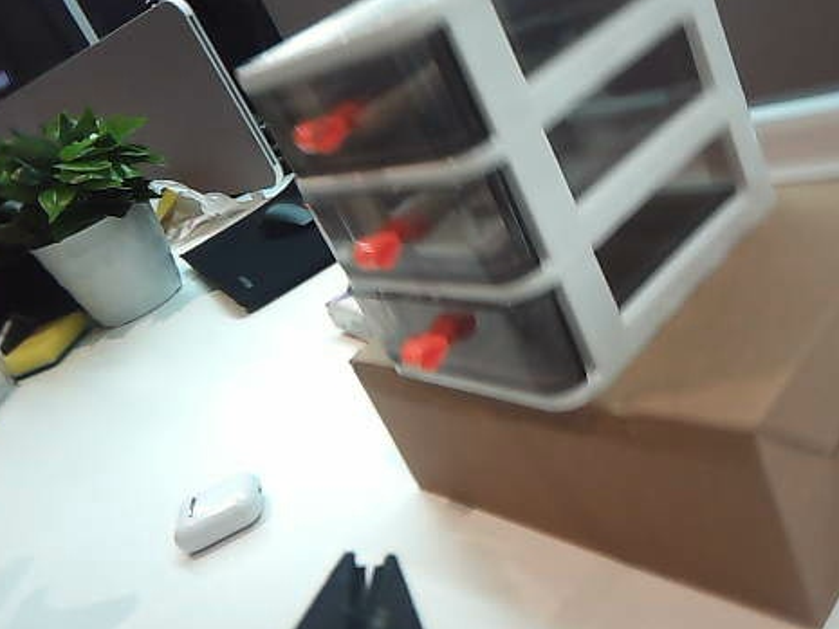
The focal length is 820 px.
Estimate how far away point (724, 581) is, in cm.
32.3
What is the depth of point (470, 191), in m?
0.291
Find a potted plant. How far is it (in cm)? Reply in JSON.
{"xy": [69, 209], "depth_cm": 96.4}
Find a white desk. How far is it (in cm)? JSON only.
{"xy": [134, 417], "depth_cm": 76.4}
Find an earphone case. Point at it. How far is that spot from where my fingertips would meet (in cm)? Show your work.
Where the fingertips would meet: at (372, 588), depth: about 9.6 cm
Earphone case: at (219, 512), depth: about 51.0 cm
Forward = object depth - fingertip depth = 51.0 - 9.6 = 41.4 cm
Right of the fingertips: about -13.3 cm
Down from the fingertips: about 11.4 cm
Total distance = sqrt(forward^2 + right^2 + down^2) = sqrt(41.4^2 + (-13.3)^2 + 11.4^2) = 45.0 cm
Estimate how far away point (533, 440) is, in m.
0.360
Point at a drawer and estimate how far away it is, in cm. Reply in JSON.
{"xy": [529, 137], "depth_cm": 28.8}
